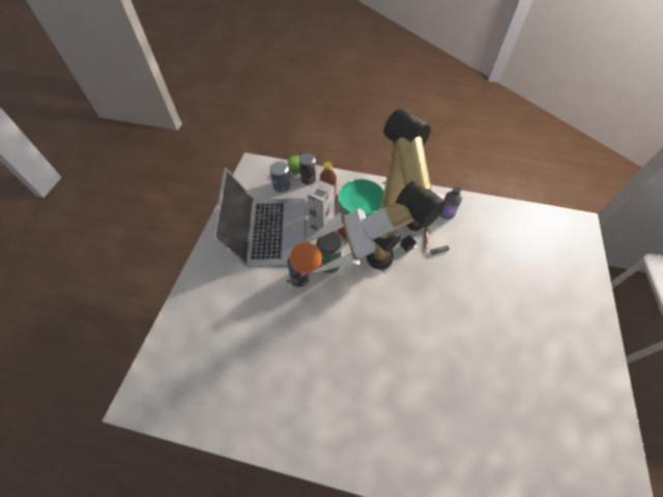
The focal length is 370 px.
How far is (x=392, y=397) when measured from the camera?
3.562 feet

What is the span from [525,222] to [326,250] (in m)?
0.829

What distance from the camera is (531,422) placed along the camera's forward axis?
41.28 inches

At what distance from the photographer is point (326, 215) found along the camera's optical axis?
4.412 ft

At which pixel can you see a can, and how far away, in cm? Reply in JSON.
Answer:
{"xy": [307, 169], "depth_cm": 146.5}

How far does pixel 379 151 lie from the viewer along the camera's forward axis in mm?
2731

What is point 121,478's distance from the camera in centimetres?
160.2

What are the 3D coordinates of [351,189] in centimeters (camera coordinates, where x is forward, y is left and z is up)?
(150.6, -8.3, 24.1)

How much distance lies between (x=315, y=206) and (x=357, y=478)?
2.746 ft

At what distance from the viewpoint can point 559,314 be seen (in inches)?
48.43

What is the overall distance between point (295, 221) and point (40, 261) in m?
1.802

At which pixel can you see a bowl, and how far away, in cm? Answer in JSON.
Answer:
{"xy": [362, 196], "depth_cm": 150.6}

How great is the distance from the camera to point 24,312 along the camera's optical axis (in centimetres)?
202.6

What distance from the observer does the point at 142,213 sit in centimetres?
240.5

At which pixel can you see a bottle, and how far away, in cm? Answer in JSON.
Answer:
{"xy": [452, 203], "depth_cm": 136.8}

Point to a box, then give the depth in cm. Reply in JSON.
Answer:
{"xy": [320, 204], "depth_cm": 126.7}

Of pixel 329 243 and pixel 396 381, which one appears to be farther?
pixel 329 243

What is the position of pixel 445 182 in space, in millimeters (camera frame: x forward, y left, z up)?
(2562, -803, 462)

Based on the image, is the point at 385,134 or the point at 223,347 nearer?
the point at 385,134

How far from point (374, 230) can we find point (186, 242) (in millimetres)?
1756

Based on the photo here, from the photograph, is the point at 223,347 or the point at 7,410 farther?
the point at 7,410
